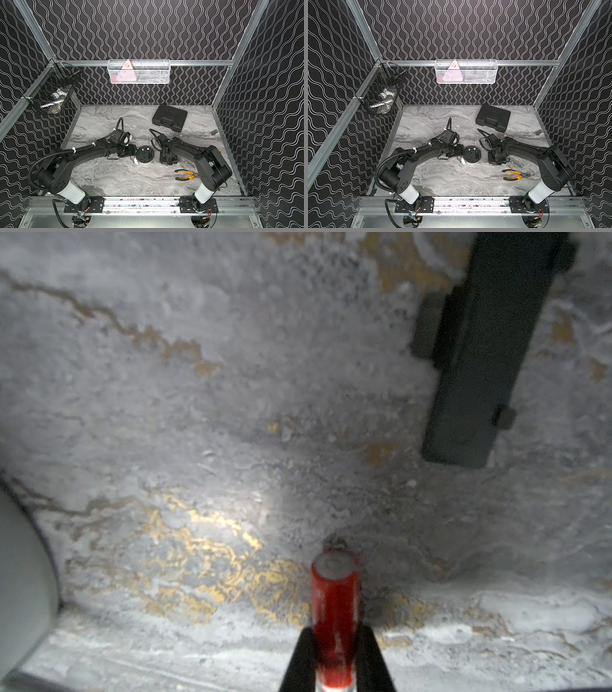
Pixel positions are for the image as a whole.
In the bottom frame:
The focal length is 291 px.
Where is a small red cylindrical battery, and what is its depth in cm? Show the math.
Location: (336, 594)
Opposite edges: (312, 625), (358, 625)
Apparent size = 358 − 312 = 46 px
Physical size ≈ 1.4 cm
Depth = focal length × physical size ÷ apparent size = 291 × 1.4 ÷ 46 = 8.9 cm
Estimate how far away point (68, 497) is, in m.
0.08
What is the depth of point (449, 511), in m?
0.08
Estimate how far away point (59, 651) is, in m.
0.11
